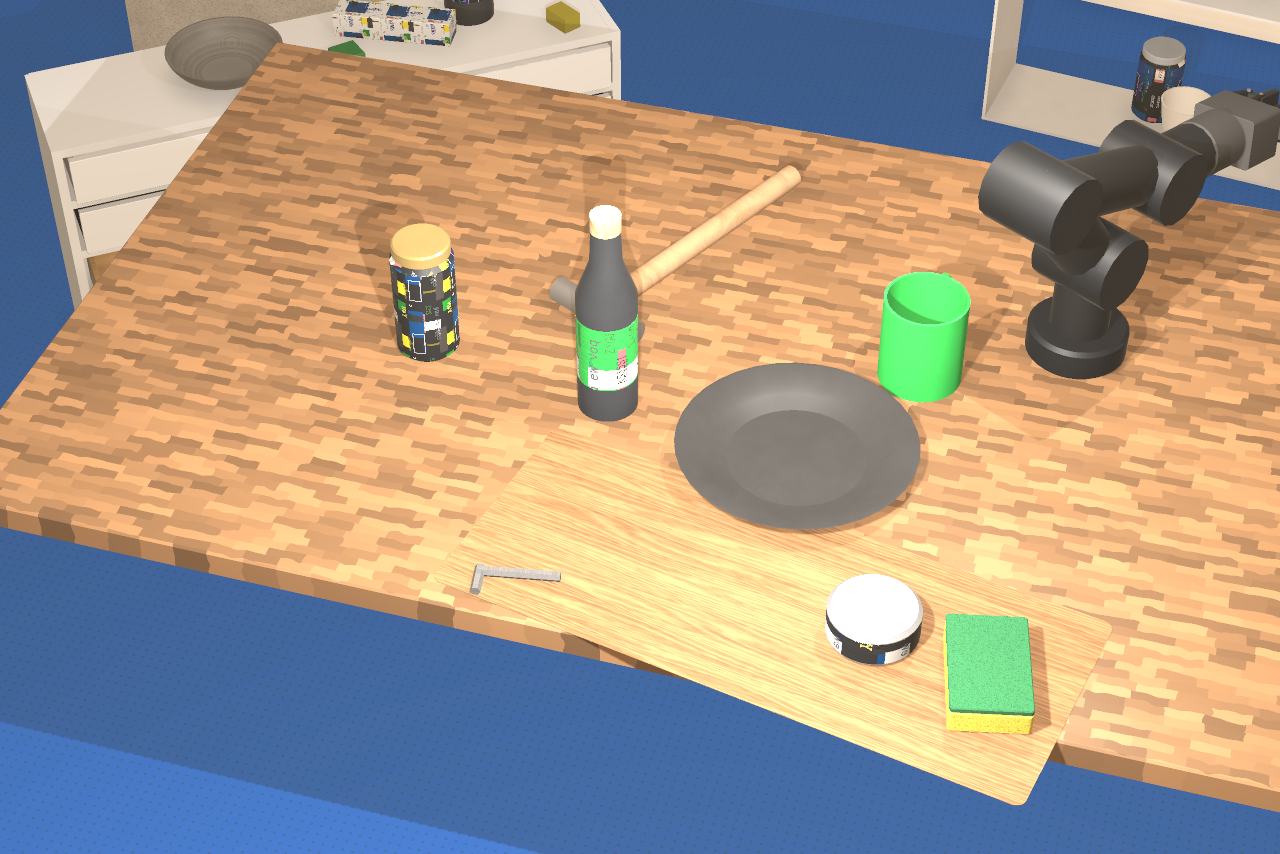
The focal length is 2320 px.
Looking at this photo, what's the depth of the sponge at pixel (x=988, y=674), in m? No need to be exact.

Approx. 2.0 m

Can you tell whether the can at pixel (x=873, y=619) is broader than 0.1 m? True or false?

False

Of the hammer at pixel (x=694, y=239) and the can at pixel (x=873, y=619), which lies nearer to the camera?

The can

Tell me if the bottle at pixel (x=606, y=324) would slide into a 0.03 m opening without touching the sides. True or false?

False

The sponge at pixel (x=988, y=674) less wide than 0.13 m? True or false?

True

